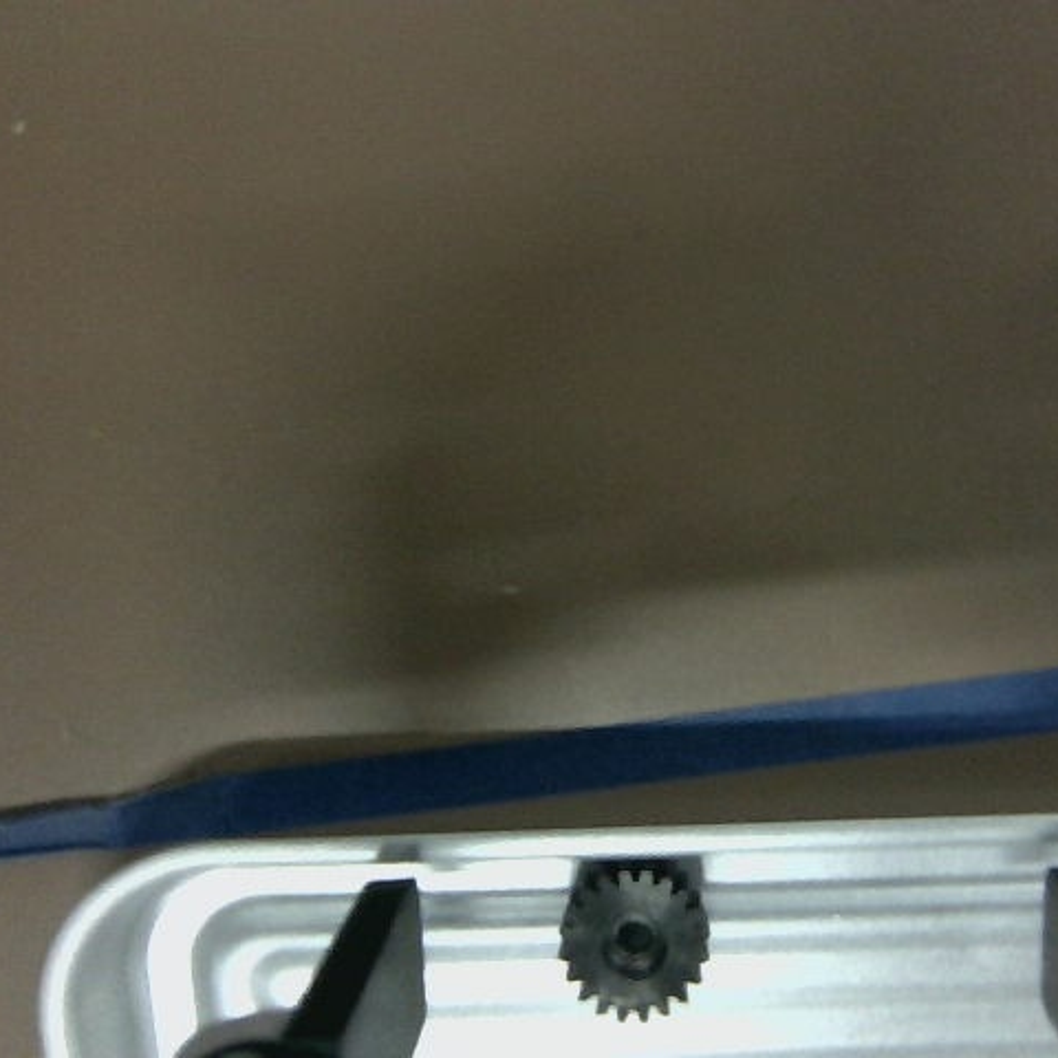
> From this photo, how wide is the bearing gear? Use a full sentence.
For the bearing gear, the width is 2.1 centimetres.
